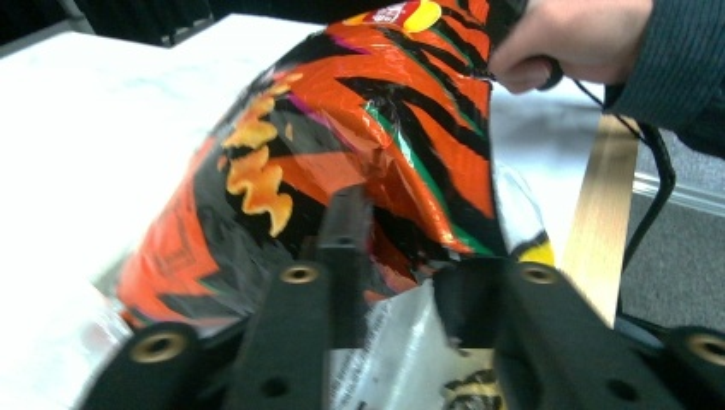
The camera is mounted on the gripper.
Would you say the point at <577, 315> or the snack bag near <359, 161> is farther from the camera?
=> The snack bag near <359, 161> is further away.
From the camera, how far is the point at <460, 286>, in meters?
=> Roughly 0.085 m.
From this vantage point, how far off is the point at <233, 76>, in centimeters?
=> I'd estimate 41.4 cm.
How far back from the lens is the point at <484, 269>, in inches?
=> I'd estimate 3.3 in.
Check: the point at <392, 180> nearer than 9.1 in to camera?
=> yes
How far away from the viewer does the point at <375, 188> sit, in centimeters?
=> The point at <375, 188> sits about 10.1 cm away.
